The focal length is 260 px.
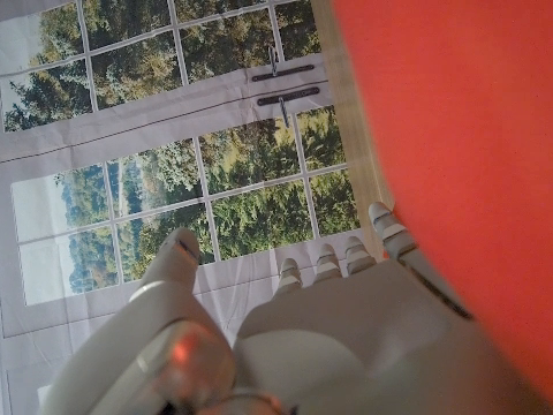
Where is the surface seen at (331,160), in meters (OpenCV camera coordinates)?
(0.108, -0.084, 0.503)

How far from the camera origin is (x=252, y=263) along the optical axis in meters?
0.500

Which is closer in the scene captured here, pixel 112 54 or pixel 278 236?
pixel 278 236

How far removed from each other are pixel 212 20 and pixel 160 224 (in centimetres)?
39.7

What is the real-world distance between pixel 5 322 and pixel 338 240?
67.7cm

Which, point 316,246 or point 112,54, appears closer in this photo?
point 316,246

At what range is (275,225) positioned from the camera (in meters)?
0.501

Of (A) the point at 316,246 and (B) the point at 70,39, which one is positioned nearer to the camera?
(A) the point at 316,246

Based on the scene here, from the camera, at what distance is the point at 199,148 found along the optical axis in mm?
519

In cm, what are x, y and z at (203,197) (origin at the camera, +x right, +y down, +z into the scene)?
(-14.4, -1.7, 51.4)

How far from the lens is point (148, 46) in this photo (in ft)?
1.797

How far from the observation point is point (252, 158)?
0.510 m

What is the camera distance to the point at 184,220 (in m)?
0.514

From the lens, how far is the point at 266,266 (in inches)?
19.59

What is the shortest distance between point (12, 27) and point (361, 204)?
81.6 cm

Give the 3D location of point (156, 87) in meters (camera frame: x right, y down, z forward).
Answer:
(-0.245, -0.226, 0.539)

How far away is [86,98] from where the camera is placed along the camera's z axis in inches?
21.85

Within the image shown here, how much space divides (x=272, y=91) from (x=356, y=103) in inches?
8.62

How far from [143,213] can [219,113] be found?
239mm

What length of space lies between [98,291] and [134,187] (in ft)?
0.661

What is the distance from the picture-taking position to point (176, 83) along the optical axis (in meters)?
0.533
